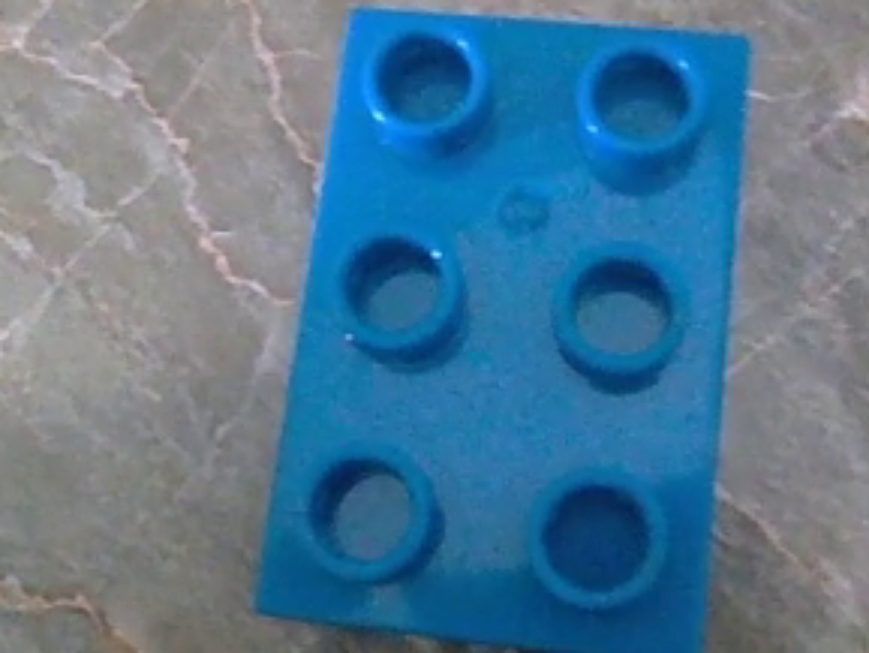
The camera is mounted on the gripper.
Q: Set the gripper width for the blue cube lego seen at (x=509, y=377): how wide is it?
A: 3.1 centimeters
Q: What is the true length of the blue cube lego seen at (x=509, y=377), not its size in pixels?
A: 4.7 centimeters
